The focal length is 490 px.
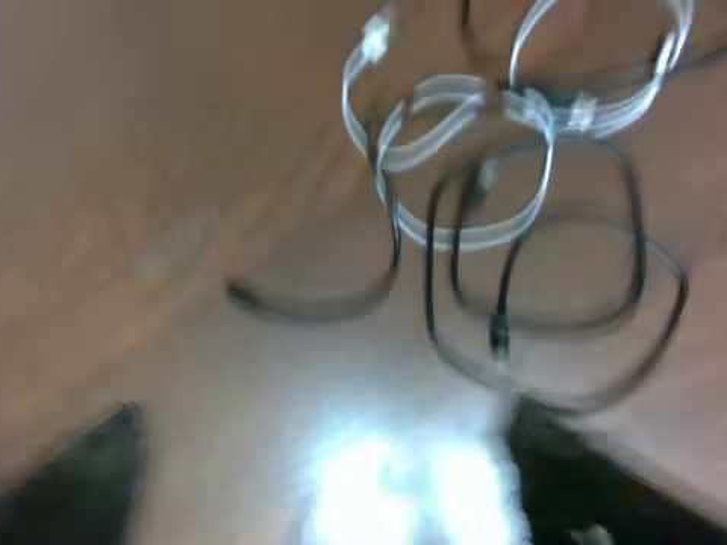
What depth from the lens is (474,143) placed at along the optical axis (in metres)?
0.352

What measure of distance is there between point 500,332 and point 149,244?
10.78 inches

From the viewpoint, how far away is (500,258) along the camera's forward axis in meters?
0.360

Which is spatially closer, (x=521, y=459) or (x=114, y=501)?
(x=114, y=501)

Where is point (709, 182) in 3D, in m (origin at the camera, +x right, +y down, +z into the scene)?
(0.228, -0.060, 0.348)

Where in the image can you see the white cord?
[529, 105]

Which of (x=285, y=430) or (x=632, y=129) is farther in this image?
(x=285, y=430)

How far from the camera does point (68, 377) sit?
387mm

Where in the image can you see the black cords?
[496,309]

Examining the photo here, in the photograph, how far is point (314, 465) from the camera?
383 millimetres

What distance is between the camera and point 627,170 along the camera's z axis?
34.9cm

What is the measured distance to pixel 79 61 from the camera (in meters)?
0.359

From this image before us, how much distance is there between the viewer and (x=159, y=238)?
1.215 ft

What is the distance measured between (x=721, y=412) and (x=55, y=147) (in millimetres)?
528

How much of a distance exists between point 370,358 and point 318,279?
0.071 meters

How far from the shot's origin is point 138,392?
0.385 meters

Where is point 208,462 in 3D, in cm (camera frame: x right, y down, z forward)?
(-12.6, 15.4, 38.8)

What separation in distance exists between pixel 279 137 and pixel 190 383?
205 millimetres
